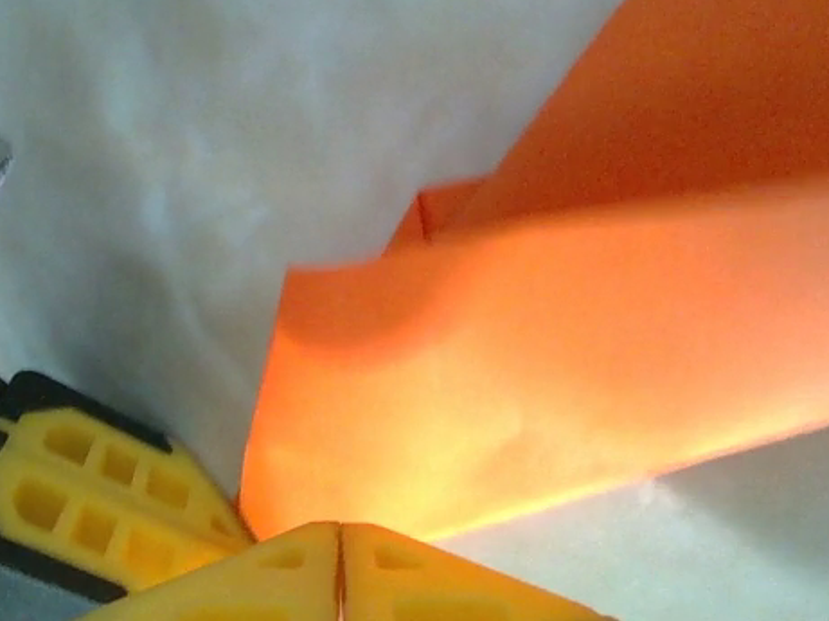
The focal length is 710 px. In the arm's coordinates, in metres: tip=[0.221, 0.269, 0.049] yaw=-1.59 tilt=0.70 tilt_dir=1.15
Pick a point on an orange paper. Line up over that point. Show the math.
Orange paper: pixel (671, 287)
Where the gripper would land: (458, 471)
Error right in the image ≈ 0.031 m
Error up in the image ≈ 0.035 m
Image right, in the arm's axes = (cos(yaw), sin(yaw)) = (cos(-1.59), sin(-1.59)) = (-0.019, -1.000)
Image up, in the arm's axes = (-sin(yaw), cos(yaw)) = (1.000, -0.019)
Move = error right × image right + error up × image up = 0.031 × (-0.019, -1.000) + 0.035 × (1.000, -0.019) = (0.034, -0.032) m
New position = tip + move = (0.221, 0.269) + (0.034, -0.032) = (0.255, 0.237) m
Length of the move = √(0.034² + (-0.032)²) = 0.047 m
Lined up before the move (within 0.02 m)? 0.047 ≥ 0.02, so no
